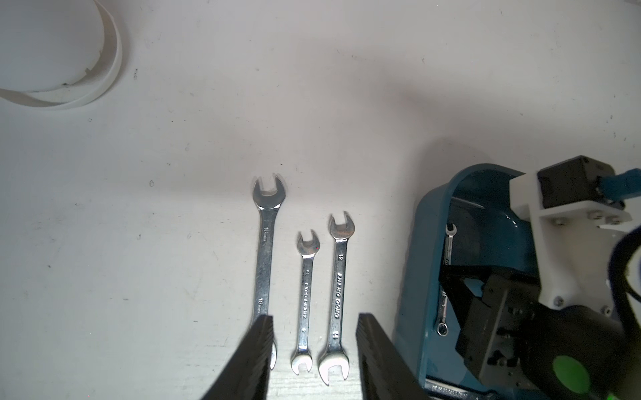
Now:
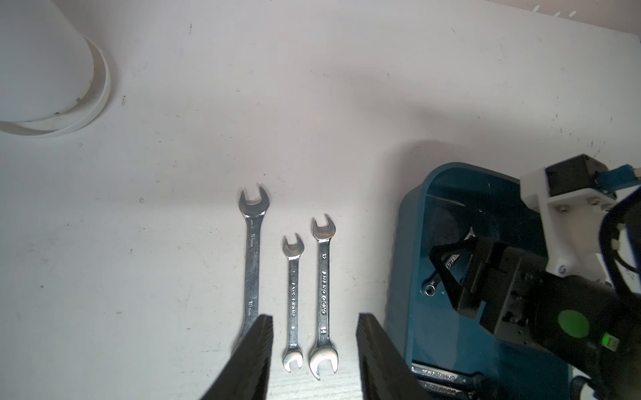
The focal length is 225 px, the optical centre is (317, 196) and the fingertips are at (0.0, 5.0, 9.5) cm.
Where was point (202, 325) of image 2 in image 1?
[209, 319]
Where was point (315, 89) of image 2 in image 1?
[340, 74]
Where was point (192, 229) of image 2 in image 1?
[203, 218]
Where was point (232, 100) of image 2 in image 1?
[250, 80]
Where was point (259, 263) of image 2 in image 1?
[271, 259]
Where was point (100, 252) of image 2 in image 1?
[107, 235]
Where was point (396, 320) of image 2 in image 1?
[406, 334]
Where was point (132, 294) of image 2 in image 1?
[139, 281]
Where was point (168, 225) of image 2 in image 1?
[178, 212]
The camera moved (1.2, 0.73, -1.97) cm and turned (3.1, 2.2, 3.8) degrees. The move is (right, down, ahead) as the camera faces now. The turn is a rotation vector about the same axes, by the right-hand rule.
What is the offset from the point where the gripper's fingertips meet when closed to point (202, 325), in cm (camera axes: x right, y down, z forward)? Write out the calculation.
In image 1: (209, 319)
Lens distortion: small
Corrected for the turn = (209, 319) rotated by (-3.1, -2.2, -3.8) degrees = (204, 346)
Parallax in y = 346 - 325 = 21 px
Pixels from centre = 346 - 196 = 150 px
Depth = (focal length · move down - pixels from centre · move ahead) / parallax = (225 · 0.73 - 150 · (-1.97)) / 21 = (164.25 - (-295.5)) / 21 = 459.75 / 21 = 21.9 cm
Right of the camera ≈ -11.3 cm
Down from the camera ≈ 11.9 cm
From the fingertips = (right, down, depth) - fingertips = (-11.3, 11.9, 21.9) - (0.0, 5.0, 9.5) = (-11.3, 6.9, 12.4) cm
Would the fingertips close on that exact spot? no
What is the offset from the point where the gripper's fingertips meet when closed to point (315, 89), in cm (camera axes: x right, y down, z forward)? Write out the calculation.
In image 1: (340, 74)
Lens distortion: small
Corrected for the turn = (340, 74) rotated by (-3.1, -2.2, -3.8) degrees = (323, 89)
Parallax in x = 323 - 315 = 8 px, too small to triangulate
Estimated depth ≈ 29.5 cm
Right of the camera ≈ -0.3 cm
Down from the camera ≈ -13.1 cm
From the fingertips = (right, down, depth) - fingertips = (-0.3, -13.1, 29.5) - (0.0, 5.0, 9.5) = (-0.3, -18.1, 20.0) cm
Would the fingertips close on that exact spot? no
